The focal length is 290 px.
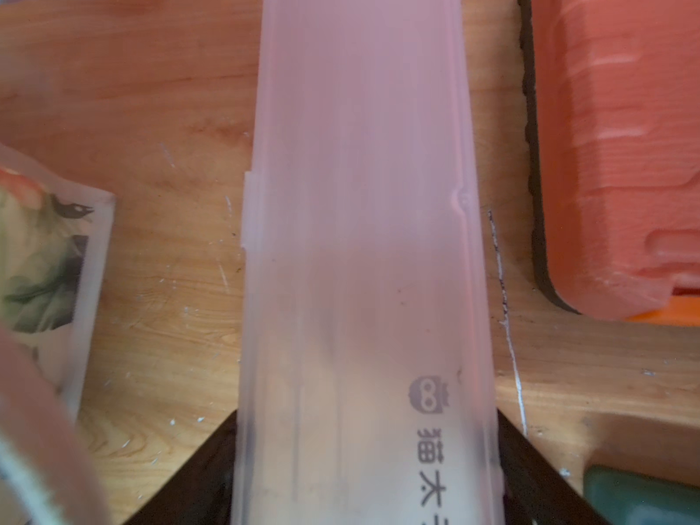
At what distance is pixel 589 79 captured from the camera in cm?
9.7

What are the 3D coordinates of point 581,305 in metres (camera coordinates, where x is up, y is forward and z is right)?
(-0.015, 0.105, 0.087)

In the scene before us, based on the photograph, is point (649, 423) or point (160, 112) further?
point (160, 112)

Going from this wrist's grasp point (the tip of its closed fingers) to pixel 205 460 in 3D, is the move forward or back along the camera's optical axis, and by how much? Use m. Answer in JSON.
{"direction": "back", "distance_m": 0.021}

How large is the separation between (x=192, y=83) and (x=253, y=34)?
0.06m

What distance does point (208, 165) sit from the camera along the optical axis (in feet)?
0.67

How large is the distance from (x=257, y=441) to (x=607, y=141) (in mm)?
142

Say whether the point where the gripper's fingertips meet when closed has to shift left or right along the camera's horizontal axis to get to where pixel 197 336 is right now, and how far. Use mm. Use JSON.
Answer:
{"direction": "left", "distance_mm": 98}

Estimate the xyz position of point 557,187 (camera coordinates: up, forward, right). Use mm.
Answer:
(27, 106, 78)

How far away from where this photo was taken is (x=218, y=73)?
0.713ft

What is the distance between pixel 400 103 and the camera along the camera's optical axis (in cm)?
10.4

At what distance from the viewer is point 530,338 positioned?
138 millimetres

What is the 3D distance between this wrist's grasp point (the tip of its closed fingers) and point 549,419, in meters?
0.09

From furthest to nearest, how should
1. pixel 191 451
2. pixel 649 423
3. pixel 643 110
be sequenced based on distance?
pixel 191 451, pixel 649 423, pixel 643 110

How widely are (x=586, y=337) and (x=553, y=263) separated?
5.1 cm

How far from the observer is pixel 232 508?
7.8cm

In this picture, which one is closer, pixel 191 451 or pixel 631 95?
pixel 631 95

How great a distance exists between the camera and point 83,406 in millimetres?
197

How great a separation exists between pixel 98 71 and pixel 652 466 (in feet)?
1.39

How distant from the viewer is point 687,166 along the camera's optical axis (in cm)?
8.6

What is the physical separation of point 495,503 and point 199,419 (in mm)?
162

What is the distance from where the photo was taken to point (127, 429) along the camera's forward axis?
0.611ft

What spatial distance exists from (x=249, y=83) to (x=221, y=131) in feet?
0.12

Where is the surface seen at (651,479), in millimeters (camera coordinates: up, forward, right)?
(-82, 114, 123)

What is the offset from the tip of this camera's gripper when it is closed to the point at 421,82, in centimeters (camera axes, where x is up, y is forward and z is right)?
(10.9, 0.7, 2.0)

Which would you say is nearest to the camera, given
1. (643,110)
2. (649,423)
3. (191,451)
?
(643,110)
